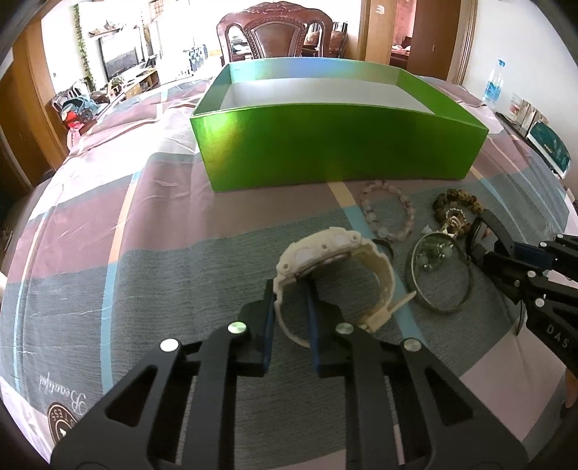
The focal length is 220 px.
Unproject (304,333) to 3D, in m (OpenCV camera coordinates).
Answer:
(0.008, 0.058, 0.116)

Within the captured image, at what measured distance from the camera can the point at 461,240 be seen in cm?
14.8

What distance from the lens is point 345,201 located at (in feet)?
0.575

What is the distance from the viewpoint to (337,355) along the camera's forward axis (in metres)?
0.065

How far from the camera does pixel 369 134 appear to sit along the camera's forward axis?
150 millimetres

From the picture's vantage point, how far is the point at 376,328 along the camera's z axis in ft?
0.327

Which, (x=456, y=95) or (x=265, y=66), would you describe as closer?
(x=265, y=66)

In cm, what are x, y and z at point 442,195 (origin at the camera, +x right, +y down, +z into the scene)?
(14.4, -3.3, 17.2)

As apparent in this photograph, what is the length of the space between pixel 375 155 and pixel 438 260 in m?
0.098

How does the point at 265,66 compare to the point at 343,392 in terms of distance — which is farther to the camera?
the point at 265,66

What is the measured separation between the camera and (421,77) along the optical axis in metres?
0.521

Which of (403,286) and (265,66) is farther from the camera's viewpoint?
(265,66)

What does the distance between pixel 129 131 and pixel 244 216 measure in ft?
1.044

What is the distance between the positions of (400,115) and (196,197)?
17.8cm

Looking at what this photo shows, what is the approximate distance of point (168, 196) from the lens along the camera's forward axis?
0.178 meters

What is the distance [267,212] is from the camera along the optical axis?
0.553 ft

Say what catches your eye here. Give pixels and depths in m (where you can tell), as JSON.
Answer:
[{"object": "checked tablecloth", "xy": [145, 253], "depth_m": 0.143}, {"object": "cream white watch", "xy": [336, 260], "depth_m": 0.111}, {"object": "carved wooden chair", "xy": [275, 36]}, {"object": "water bottle", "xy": [493, 85]}, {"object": "green box", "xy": [340, 145], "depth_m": 0.157}]

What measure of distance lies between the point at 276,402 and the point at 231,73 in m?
0.365
